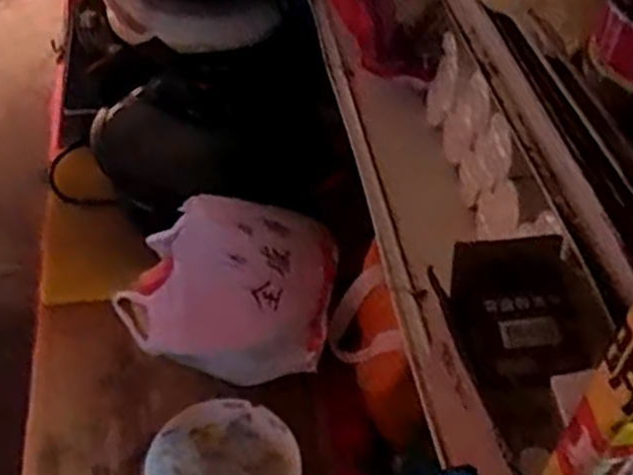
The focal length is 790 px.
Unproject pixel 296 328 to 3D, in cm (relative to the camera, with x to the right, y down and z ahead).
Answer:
(-2.5, 11.4, 99.9)

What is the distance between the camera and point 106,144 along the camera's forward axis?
1.289 meters

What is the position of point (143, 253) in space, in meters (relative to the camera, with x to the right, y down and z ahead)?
(-0.285, 0.026, 1.294)

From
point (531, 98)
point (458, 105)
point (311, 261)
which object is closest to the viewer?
point (531, 98)

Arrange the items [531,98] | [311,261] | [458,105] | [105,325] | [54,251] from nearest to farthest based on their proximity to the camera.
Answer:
[531,98], [458,105], [311,261], [105,325], [54,251]

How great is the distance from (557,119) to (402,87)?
0.606m

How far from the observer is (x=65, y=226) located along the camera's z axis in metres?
1.333

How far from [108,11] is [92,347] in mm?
614

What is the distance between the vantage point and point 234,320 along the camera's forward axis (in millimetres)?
986

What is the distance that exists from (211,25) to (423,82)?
0.480 metres

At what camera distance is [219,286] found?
3.214ft

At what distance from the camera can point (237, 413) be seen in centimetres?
99.3

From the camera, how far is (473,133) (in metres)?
0.882

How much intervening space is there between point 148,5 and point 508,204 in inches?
31.25

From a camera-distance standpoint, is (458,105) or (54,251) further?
(54,251)

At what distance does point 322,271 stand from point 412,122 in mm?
234

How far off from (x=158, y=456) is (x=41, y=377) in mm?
215

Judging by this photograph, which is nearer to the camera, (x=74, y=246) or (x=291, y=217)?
(x=291, y=217)

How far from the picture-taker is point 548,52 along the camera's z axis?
475mm

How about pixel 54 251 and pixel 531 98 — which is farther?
pixel 54 251

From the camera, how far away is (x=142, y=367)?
1.066m

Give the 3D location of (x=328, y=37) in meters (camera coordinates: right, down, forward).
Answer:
(0.017, -0.301, 1.196)

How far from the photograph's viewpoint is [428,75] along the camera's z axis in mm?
1039
